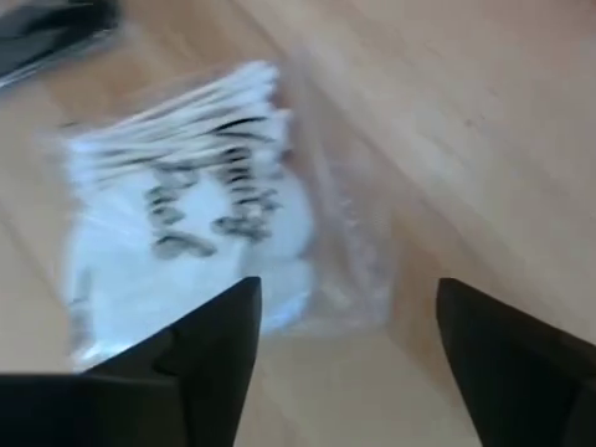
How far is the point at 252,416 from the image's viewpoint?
0.421ft

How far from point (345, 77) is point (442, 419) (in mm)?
110

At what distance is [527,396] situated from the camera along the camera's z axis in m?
0.066

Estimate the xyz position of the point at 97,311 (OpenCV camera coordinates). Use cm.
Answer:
(-5.7, 2.5, 11.7)

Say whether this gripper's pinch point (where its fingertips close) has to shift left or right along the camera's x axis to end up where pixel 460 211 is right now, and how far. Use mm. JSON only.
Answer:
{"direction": "right", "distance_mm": 35}

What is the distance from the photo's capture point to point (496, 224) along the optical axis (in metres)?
0.117

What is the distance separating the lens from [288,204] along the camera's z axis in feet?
0.380

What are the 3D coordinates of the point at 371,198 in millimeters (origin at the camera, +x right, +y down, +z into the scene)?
(23, -8, 126)

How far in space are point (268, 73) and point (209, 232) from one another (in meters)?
0.056

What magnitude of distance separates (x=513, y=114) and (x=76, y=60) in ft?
0.524

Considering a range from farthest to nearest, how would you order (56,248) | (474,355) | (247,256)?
(56,248)
(247,256)
(474,355)

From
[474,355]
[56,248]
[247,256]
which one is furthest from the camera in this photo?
[56,248]

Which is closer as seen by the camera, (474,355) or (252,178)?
(474,355)

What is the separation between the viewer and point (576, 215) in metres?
0.112

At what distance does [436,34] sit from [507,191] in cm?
5.5

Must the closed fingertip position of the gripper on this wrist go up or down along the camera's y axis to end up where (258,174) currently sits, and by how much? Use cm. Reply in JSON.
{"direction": "up", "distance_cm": 3.3}

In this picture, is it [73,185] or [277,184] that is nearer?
[277,184]

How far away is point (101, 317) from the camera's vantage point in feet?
0.381

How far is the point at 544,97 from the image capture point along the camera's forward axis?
11.7 cm

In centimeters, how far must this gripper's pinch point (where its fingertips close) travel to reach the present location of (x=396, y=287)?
2.1

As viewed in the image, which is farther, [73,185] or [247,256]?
[73,185]

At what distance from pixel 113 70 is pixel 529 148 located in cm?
14.8

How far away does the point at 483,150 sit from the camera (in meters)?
0.120

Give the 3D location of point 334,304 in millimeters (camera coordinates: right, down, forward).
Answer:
(12, 25, 126)

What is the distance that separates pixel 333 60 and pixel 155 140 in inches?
2.53

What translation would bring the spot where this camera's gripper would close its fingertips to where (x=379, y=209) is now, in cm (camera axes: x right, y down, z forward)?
(1.1, -2.3, 1.7)

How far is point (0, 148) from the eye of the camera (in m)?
0.164
